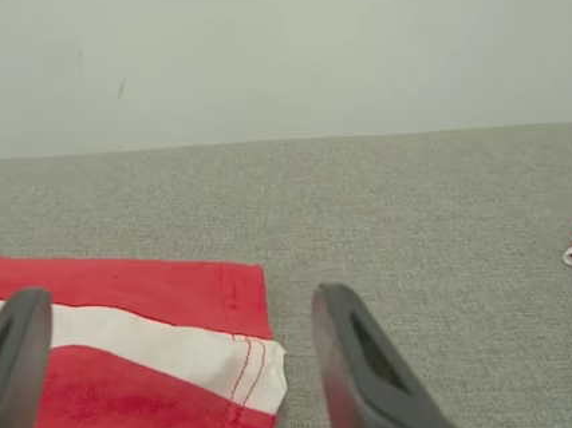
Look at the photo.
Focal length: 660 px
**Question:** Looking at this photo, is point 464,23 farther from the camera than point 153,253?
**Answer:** yep

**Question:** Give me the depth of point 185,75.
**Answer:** around 62.8 cm

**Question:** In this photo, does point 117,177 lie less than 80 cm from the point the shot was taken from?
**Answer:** yep

